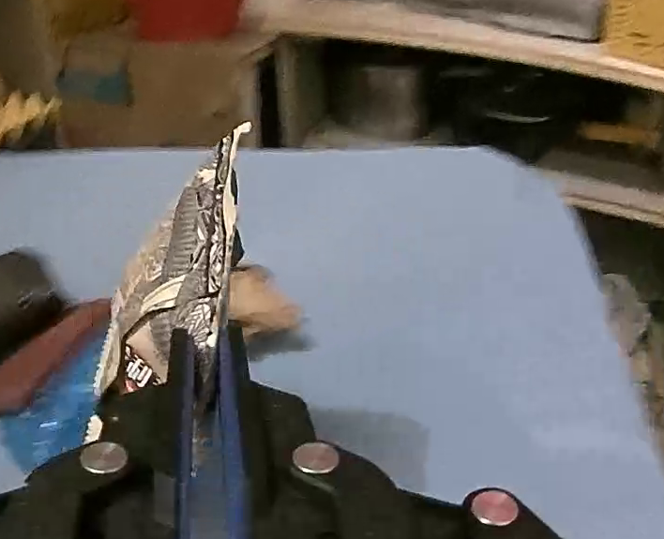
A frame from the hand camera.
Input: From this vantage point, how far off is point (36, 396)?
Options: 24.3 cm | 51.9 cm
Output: 24.3 cm
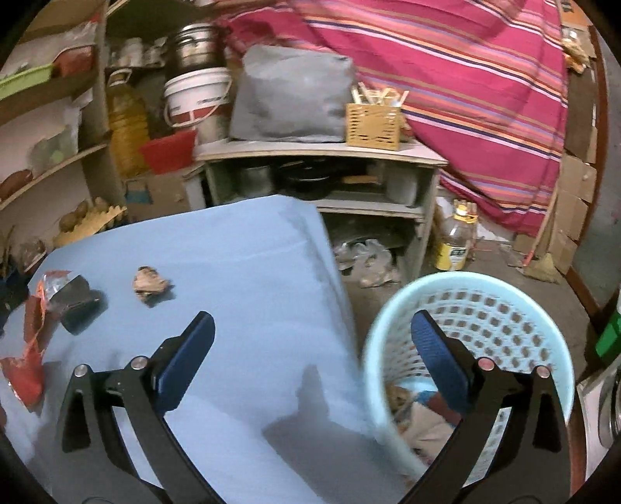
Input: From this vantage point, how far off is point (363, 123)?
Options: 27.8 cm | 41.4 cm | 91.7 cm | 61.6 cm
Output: 61.6 cm
